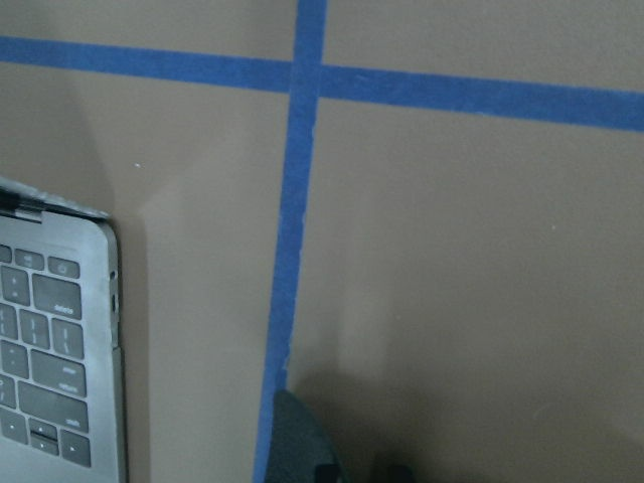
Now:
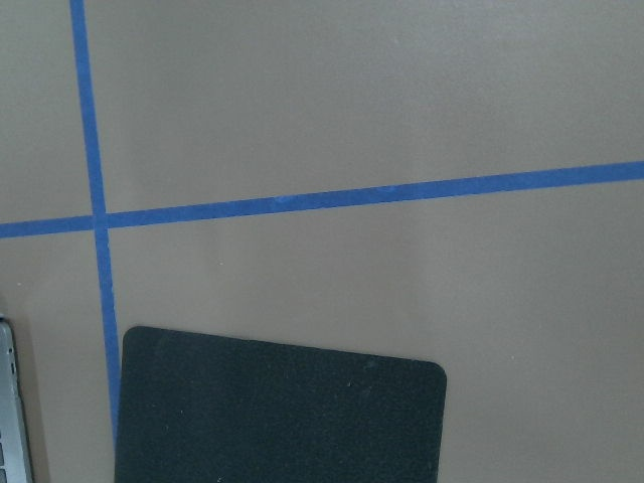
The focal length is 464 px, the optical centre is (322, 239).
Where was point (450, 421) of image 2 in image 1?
out of view
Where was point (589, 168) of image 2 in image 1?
out of view
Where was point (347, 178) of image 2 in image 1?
out of view
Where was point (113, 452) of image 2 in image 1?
[250, 469]
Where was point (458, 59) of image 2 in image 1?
out of view
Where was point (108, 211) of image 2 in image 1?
[325, 62]
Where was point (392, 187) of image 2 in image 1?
out of view
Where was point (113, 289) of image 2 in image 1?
[304, 217]
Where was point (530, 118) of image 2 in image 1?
out of view
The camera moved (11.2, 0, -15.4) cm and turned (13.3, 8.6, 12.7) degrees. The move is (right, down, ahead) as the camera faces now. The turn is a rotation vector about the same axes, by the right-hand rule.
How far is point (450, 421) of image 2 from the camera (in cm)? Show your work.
In image 1: out of view, so can't triangulate
Estimated depth ≈ 27.8 cm
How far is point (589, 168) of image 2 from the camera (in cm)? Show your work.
In image 1: out of view, so can't triangulate
Estimated depth ≈ 26.0 cm
